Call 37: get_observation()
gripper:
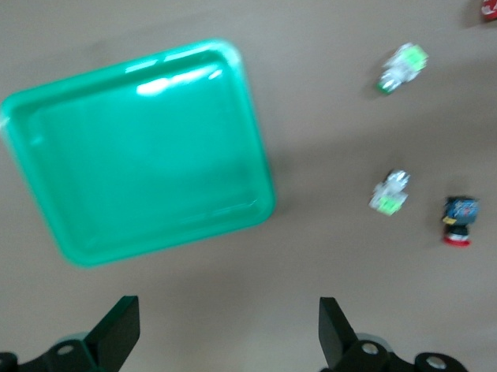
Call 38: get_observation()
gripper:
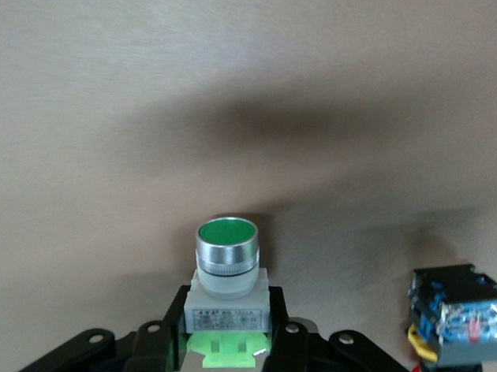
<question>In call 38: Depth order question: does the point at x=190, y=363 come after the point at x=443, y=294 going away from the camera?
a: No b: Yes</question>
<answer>b</answer>
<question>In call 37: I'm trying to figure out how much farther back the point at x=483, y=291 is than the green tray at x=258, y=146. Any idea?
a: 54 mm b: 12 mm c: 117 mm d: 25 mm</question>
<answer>c</answer>
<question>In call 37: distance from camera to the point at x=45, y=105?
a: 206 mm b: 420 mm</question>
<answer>b</answer>
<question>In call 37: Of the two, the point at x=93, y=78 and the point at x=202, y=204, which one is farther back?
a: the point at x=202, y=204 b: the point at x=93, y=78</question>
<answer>a</answer>
